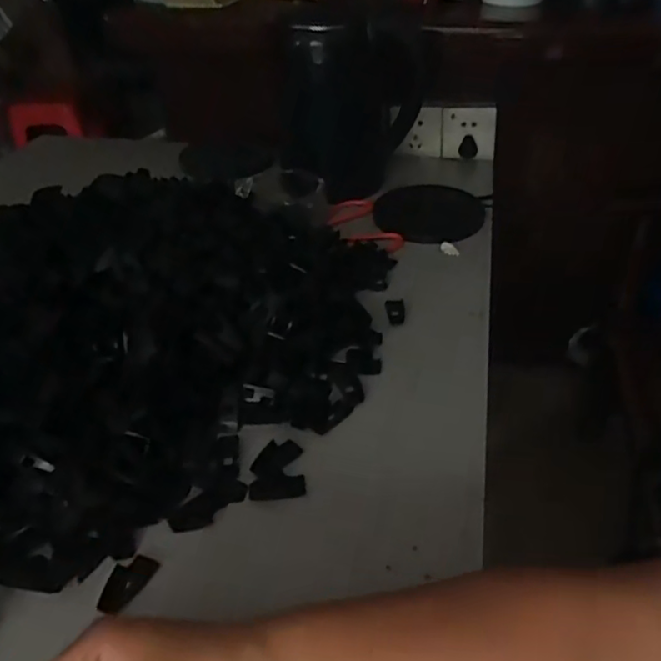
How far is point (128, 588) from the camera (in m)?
0.392
